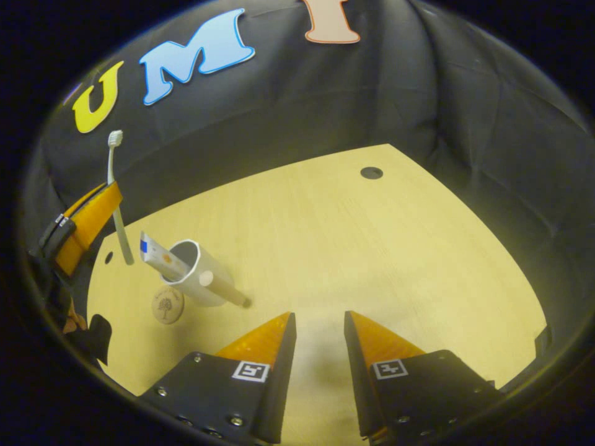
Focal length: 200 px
Q1. Give the depth of the desktop located at x=355, y=248 relative to the camera. Answer in centimeters. A rough figure will do.
A1. Depth: 29 cm.

Q2. What is the depth value of the white cup located at x=200, y=275 (centimeters)? A rough figure will do.
A2. 20 cm.

Q3. Say the depth of the round coaster located at x=168, y=305. Answer in centimeters. A rough figure will do.
A3. Its depth is about 27 cm.

Q4. What depth would a depth sensor at the camera report for the surface at x=199, y=117 (centimeters)? A rough figure will do.
A4. 39 cm, roughly.

Q5. Quick one: depth of the toothpaste located at x=160, y=255 (centimeters)? A rough figure will do.
A5. That's 17 cm.

Q6. What's the depth of the surface at x=459, y=172 in this frame (centimeters)? A rough figure will do.
A6. Around 39 cm.

Q7. quick check: the surface at x=360, y=342 or the surface at x=477, y=178 closer to cam?
A7. The surface at x=360, y=342 is the nearer one.

Q8. Distance of the surface at x=327, y=183 from the lens (centimeters)? A rough figure will do.
A8. Roughly 42 cm.

